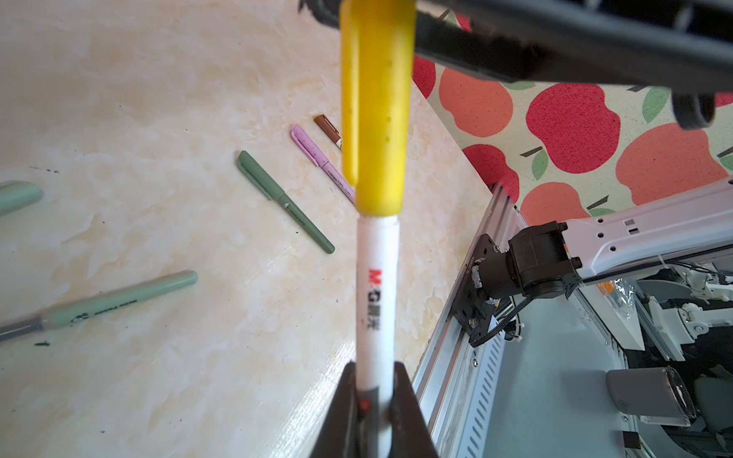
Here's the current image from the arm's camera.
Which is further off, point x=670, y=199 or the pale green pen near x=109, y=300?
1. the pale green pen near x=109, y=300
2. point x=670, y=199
2. point x=670, y=199
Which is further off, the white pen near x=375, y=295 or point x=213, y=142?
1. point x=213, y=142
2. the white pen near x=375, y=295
1. point x=213, y=142
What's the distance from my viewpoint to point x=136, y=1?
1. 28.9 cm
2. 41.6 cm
1. 28.9 cm
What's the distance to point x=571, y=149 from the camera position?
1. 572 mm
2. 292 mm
1. 572 mm
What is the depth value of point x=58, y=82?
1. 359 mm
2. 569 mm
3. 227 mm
3. 227 mm
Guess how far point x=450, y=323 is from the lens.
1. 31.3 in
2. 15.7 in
2. 15.7 in
